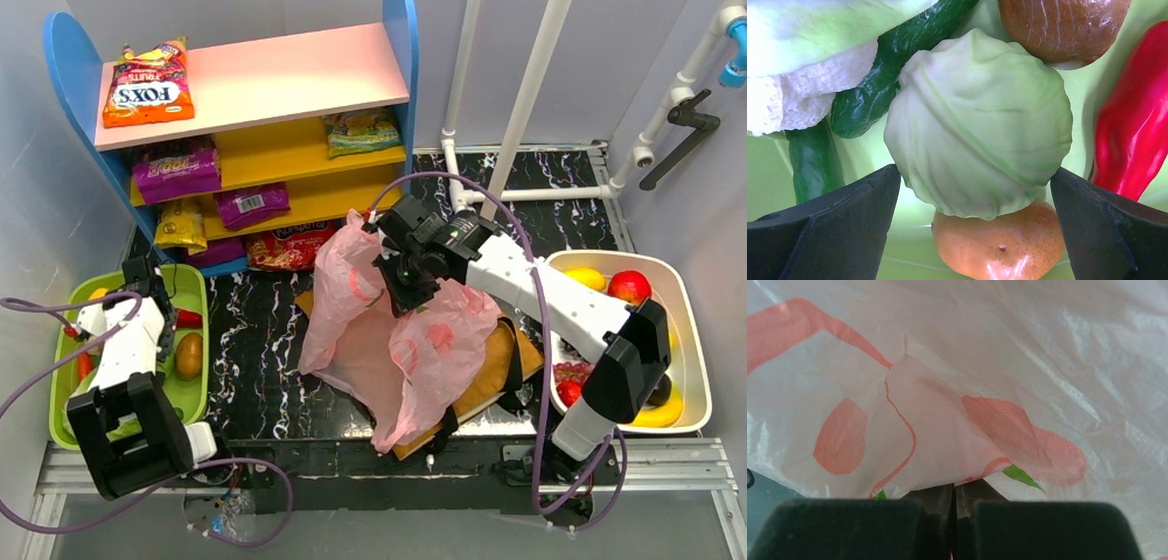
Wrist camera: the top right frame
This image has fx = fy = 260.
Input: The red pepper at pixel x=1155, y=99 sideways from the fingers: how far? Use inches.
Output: Right by 4.0 in.
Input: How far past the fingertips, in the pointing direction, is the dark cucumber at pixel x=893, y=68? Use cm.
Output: About 3.8 cm.
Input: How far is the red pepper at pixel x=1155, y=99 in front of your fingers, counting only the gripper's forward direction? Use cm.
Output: About 2.8 cm.
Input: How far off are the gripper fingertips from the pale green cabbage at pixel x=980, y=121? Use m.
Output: About 0.049 m.
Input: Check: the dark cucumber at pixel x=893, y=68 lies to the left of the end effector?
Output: Yes.
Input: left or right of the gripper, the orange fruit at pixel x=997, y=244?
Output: Right.
